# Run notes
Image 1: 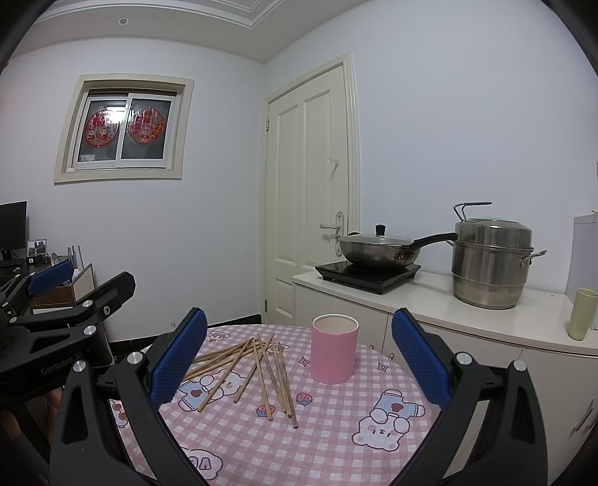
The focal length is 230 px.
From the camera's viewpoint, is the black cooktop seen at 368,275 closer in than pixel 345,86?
Yes
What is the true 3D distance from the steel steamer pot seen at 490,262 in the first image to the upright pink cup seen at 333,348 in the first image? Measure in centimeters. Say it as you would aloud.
Forty-seven centimetres
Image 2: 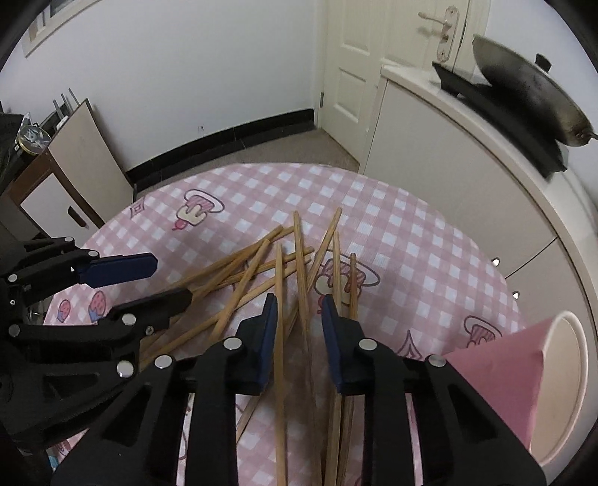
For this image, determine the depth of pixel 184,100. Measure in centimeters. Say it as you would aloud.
One hundred three centimetres
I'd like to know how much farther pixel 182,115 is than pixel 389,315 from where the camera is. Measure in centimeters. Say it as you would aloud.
Ninety-four centimetres
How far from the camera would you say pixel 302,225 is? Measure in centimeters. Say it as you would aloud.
Twenty centimetres
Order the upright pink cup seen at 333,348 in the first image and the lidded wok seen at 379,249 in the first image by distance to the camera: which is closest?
The upright pink cup
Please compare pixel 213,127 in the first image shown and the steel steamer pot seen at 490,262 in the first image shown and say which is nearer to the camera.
The steel steamer pot seen at 490,262 in the first image shown
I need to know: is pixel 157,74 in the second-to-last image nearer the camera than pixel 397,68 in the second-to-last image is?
No
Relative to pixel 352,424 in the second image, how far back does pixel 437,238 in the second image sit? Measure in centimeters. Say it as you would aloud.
Eight centimetres
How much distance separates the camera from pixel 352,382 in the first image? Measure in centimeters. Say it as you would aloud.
Thirty-five centimetres
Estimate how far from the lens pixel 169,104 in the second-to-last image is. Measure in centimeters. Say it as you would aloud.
One hundred forty-one centimetres
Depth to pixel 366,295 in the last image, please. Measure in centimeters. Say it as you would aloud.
Seventeen centimetres
